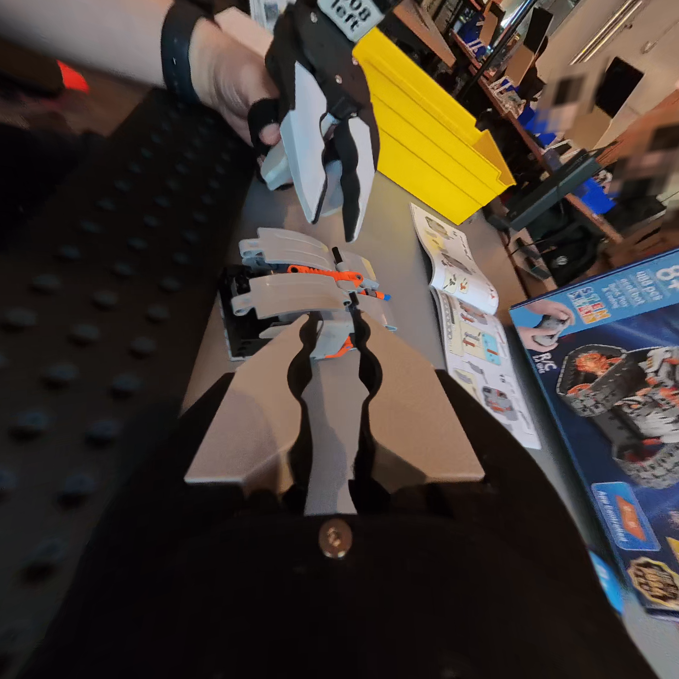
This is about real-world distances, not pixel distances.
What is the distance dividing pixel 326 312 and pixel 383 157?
0.380 m

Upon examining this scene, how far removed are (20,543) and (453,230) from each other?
56.4 cm

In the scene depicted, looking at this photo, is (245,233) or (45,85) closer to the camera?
(245,233)

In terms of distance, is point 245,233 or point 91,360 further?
point 245,233

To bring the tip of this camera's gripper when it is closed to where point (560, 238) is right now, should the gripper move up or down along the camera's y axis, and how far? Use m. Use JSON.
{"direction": "up", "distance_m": 0.749}

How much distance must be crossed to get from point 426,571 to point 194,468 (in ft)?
0.170

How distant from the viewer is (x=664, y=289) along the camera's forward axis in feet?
1.013

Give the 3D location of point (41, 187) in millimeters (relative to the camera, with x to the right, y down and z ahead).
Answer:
(-197, -101, 189)

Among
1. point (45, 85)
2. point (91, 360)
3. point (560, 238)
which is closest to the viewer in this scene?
point (91, 360)

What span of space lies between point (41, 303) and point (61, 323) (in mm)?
13

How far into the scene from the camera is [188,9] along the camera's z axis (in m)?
0.223

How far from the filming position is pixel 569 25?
16.055 ft

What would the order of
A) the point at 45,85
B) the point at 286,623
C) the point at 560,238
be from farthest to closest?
the point at 560,238 → the point at 45,85 → the point at 286,623

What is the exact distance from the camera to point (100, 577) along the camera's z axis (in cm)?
4.9

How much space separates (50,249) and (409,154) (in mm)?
443

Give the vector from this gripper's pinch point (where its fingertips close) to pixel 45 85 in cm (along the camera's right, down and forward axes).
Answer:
(-33.4, -27.7, 17.2)

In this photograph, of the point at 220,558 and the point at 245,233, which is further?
the point at 245,233

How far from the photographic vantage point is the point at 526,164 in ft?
7.759

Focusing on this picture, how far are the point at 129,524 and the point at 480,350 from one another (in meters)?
0.359

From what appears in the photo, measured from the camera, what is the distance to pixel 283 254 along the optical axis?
164mm

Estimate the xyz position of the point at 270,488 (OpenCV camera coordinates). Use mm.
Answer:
(-16, 36, 68)

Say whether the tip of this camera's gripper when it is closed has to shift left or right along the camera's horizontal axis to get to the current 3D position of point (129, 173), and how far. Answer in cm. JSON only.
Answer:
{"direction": "left", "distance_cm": 14.1}

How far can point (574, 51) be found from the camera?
195.76 inches

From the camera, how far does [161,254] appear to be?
0.578 ft

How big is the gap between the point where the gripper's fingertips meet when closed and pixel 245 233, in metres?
0.148

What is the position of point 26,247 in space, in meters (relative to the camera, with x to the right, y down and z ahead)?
(-0.156, -0.046, 0.142)

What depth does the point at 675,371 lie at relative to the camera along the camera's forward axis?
27.9cm
